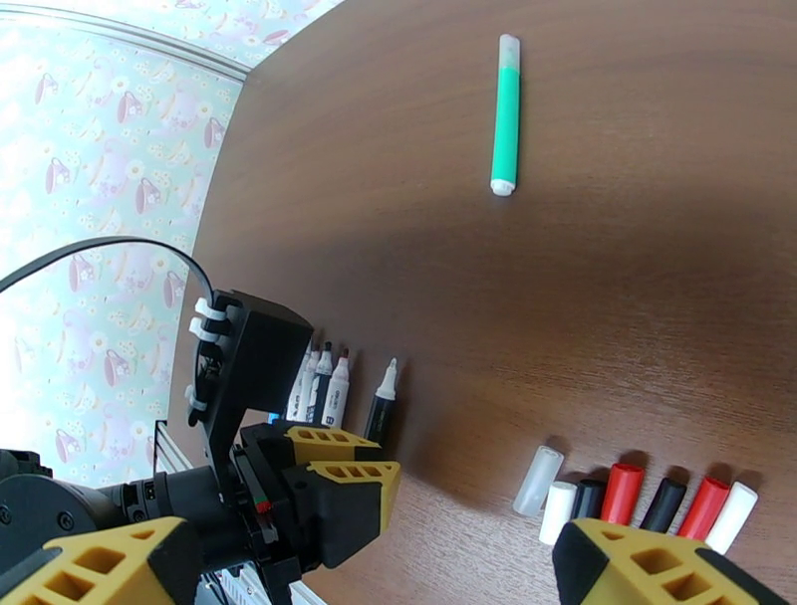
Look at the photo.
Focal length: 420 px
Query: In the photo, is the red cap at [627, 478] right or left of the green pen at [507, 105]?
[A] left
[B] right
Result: [B] right
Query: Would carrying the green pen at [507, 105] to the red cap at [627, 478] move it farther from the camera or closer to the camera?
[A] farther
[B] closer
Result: [B] closer
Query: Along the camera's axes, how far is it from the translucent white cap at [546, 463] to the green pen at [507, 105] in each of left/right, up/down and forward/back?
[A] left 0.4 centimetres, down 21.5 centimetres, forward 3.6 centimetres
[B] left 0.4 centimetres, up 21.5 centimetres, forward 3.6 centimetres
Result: [B] left 0.4 centimetres, up 21.5 centimetres, forward 3.6 centimetres
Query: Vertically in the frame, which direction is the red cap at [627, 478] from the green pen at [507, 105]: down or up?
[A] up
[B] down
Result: [B] down
